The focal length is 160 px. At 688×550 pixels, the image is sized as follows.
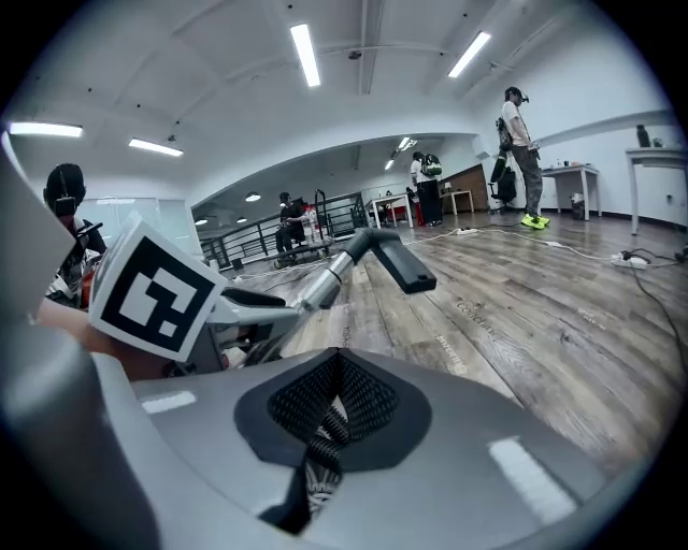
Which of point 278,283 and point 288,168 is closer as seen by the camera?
point 278,283

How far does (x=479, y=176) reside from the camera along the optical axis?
3443 millimetres

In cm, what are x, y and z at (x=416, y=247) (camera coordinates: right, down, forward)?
(68.7, -21.1, 142.0)

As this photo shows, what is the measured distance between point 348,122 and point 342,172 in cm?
254.3

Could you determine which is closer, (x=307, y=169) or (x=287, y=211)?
(x=287, y=211)

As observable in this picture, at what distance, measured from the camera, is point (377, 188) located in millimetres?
5626

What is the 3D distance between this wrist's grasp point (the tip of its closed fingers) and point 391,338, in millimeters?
388

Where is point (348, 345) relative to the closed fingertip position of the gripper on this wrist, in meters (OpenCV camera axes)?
(0.027, 0.167, 0.345)

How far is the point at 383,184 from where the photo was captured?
556.6 cm

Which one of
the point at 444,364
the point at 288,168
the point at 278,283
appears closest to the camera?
the point at 444,364

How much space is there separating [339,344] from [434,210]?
10.750 ft

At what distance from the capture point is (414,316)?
1.652 ft

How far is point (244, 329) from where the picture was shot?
13.6 centimetres

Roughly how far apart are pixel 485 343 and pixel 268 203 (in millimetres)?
6426

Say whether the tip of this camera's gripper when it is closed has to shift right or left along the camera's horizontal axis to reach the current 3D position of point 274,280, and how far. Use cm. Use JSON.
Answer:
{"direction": "left", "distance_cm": 62.5}

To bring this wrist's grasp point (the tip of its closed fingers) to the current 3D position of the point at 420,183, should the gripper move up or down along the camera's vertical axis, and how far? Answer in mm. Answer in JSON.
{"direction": "up", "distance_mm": 1668}

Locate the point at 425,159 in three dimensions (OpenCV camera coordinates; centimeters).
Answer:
(147.0, -196.5, 237.4)

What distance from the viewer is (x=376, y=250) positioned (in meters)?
0.280

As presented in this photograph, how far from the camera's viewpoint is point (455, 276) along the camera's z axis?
2.253 ft

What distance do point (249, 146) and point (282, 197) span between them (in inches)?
78.46

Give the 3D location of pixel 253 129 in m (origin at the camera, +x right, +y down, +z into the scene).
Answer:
(-2.104, -3.346, 2.848)

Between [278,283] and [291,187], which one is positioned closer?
[278,283]

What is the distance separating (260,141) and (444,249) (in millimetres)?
4326

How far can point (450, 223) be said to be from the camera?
2.533 m

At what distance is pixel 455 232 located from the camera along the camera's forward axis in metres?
1.704

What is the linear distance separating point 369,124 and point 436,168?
1.860 m

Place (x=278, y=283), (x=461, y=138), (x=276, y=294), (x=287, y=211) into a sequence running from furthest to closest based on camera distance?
1. (x=461, y=138)
2. (x=287, y=211)
3. (x=278, y=283)
4. (x=276, y=294)
